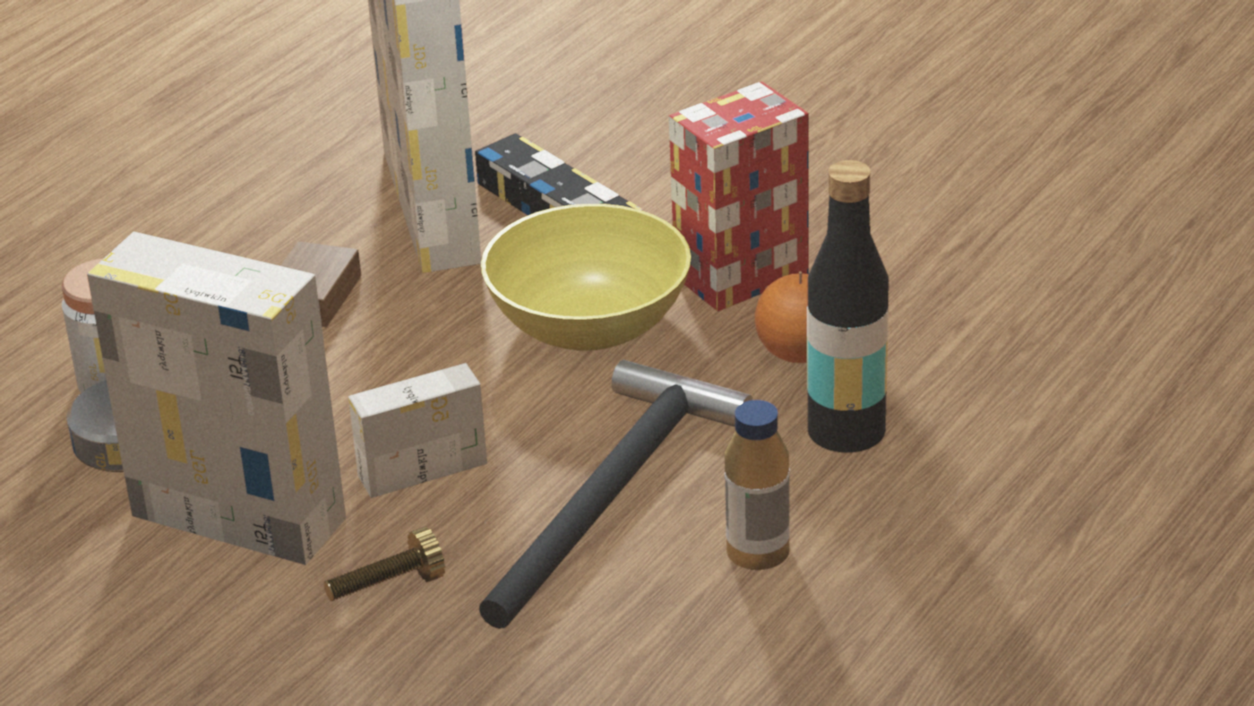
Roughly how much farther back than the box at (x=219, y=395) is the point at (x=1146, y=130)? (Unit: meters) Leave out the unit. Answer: 0.52
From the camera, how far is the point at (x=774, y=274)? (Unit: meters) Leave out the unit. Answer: 2.19
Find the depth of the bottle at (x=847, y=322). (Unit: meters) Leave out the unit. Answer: 1.94
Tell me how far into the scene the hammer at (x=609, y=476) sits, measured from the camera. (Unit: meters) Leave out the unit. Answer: 1.96
